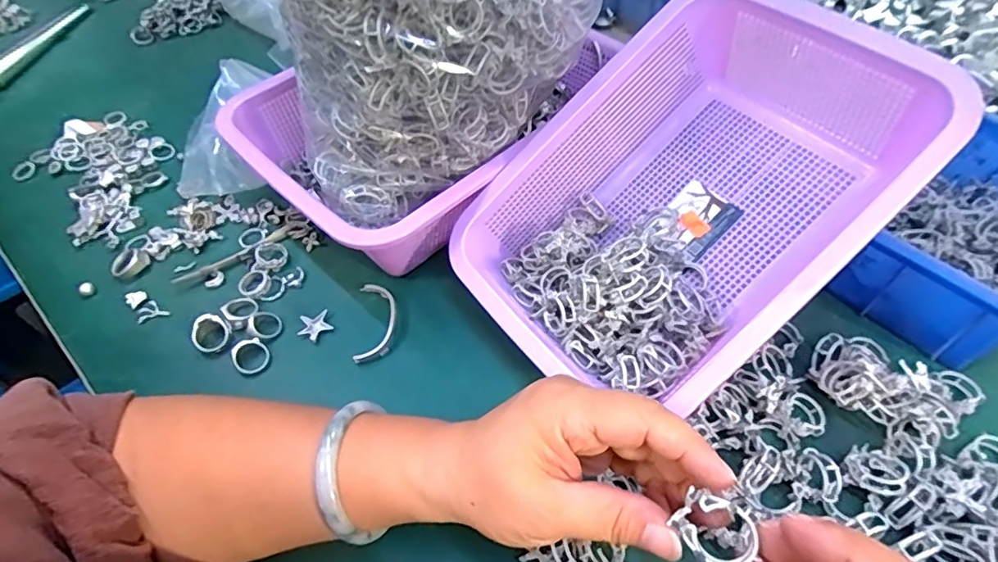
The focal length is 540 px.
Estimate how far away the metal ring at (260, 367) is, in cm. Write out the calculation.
Opposite edges: (230, 356), (271, 356)
Physical size ≈ 2.8 cm
Apparent size = 271 - 230 = 41 px
Depth = focal length × physical size / apparent size = 540 × 2.8 / 41 = 36.9 cm
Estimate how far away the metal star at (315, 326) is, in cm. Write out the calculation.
Opposite edges: (297, 334), (332, 325)
Physical size ≈ 2.6 cm
Apparent size = √((332 - 297)² + (334 - 325)²) = 36 px
Depth = focal length × physical size / apparent size = 540 × 2.6 / 36 = 39.0 cm
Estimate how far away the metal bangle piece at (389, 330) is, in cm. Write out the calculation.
Opposite edges: (375, 284), (366, 362)
Physical size ≈ 5.7 cm
Apparent size = √((375 - 366)² + (362 - 284)²) = 79 px
Depth = focal length × physical size / apparent size = 540 × 5.7 / 79 = 39.0 cm
